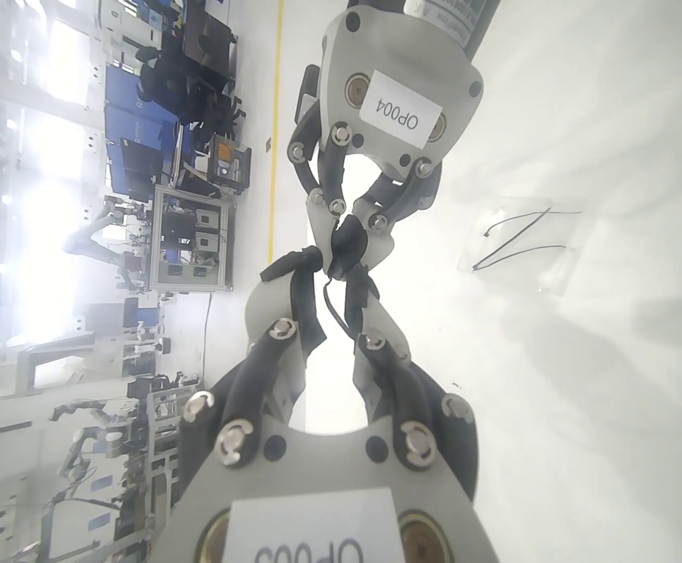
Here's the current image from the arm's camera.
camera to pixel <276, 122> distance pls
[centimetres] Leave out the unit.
240.7
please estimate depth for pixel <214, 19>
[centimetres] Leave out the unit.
339.8
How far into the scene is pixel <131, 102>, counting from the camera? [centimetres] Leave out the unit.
326.5
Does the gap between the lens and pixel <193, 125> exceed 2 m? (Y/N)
Y
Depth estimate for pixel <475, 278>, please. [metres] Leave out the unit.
0.323
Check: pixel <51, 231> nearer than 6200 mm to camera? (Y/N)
Y
